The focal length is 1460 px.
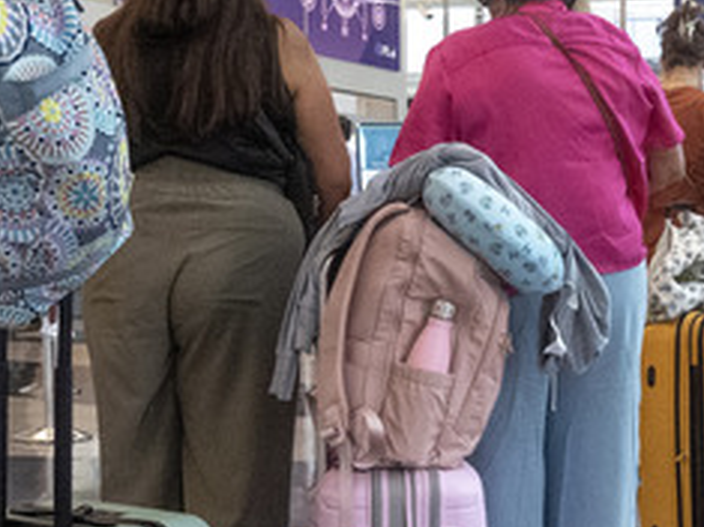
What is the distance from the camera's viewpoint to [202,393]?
2342mm

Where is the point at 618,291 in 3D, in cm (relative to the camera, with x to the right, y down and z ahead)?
(46, 5, 248)

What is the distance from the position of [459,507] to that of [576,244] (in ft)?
1.73

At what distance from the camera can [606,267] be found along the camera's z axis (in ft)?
8.13

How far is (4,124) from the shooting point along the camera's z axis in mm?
1268

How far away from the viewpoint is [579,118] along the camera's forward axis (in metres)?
2.44

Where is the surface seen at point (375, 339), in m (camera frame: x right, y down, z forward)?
(0.04, 0.11, 2.17)

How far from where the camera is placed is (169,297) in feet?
7.57

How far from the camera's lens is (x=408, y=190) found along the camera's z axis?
2221mm

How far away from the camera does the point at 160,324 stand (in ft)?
7.59

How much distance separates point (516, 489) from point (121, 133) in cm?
125

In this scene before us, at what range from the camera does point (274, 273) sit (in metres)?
2.35

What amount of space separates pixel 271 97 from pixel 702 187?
4.45ft

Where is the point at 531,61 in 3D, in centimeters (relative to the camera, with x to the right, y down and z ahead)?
(31, -34, 245)

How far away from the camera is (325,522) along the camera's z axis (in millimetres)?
2181
